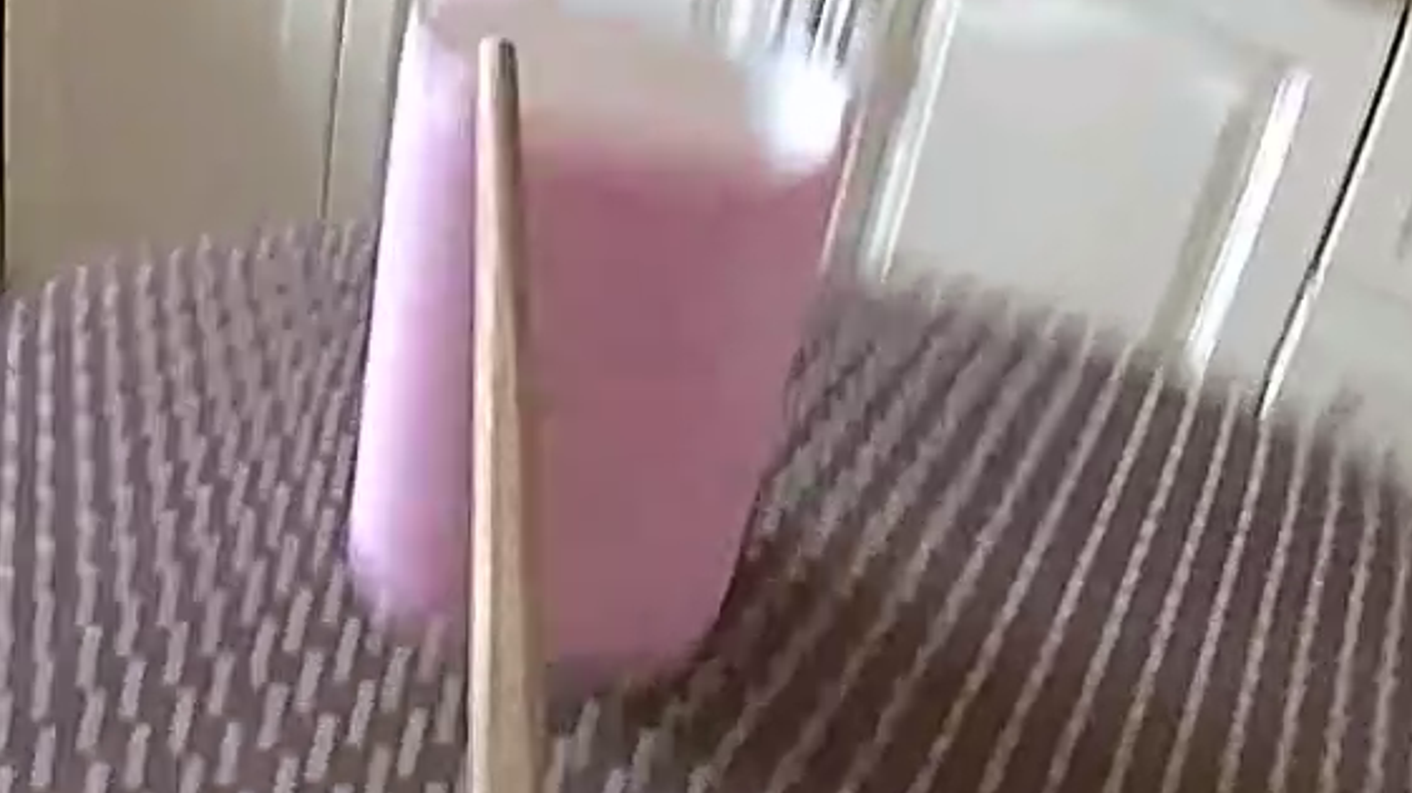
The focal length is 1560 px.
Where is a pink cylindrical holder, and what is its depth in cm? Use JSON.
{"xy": [680, 172], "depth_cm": 25.0}
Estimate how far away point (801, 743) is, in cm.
30.2
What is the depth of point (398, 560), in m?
0.316
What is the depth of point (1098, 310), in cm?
112.5
